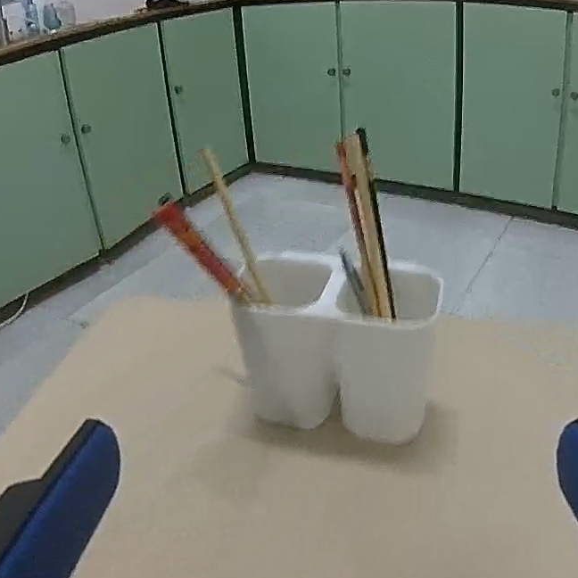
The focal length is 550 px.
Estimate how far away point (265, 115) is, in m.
2.231
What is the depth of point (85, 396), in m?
0.470
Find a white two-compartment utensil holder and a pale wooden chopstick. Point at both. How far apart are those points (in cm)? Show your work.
White two-compartment utensil holder: at (309, 346), depth: about 38.9 cm
Pale wooden chopstick: at (260, 290), depth: about 41.6 cm
Offset across the image: about 5.6 cm
Depth offset = 41.6 - 38.9 = 2.7 cm
Distance = sqrt(offset across the image^2 + depth offset^2) = sqrt(5.6^2 + 2.7^2) = 6.2 cm
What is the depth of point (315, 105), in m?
2.089
